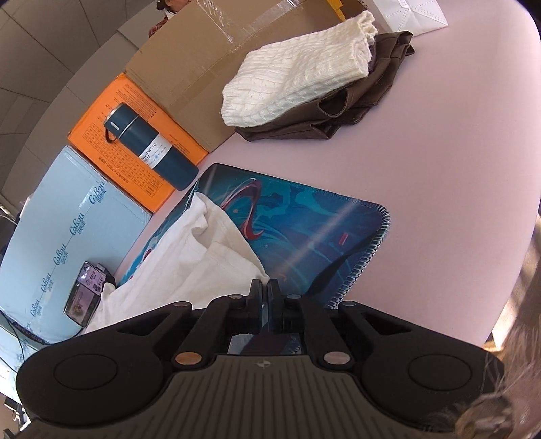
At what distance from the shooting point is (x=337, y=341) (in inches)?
2.48

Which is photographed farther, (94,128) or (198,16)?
(94,128)

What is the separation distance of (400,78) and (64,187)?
0.642 m

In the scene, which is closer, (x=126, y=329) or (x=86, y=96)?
(x=126, y=329)

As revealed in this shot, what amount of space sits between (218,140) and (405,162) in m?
0.436

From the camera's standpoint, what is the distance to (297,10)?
0.356 meters

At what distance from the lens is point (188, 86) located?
17.06 inches

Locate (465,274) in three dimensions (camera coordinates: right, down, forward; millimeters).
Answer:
(98, 24, 90)

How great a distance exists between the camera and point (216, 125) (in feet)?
1.632

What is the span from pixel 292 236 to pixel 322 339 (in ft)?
0.428

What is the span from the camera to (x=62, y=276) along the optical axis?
45.2cm

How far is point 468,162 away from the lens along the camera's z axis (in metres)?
0.117

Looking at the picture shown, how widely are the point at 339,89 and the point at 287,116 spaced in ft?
0.242

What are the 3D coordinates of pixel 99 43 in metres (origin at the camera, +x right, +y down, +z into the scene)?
(-2.503, -2.814, 2.511)

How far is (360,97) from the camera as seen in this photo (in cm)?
22.2

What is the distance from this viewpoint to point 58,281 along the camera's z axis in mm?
447

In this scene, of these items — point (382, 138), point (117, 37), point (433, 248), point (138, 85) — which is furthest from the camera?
point (117, 37)

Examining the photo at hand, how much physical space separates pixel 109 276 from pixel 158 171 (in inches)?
10.53

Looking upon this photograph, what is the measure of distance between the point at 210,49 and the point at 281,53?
0.154 meters

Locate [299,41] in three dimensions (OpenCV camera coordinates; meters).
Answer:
(0.062, -0.299, 0.328)

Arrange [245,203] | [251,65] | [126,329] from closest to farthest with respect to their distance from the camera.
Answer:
[126,329] < [245,203] < [251,65]

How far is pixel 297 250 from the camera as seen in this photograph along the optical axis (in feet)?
0.587

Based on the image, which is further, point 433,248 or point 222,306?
point 433,248
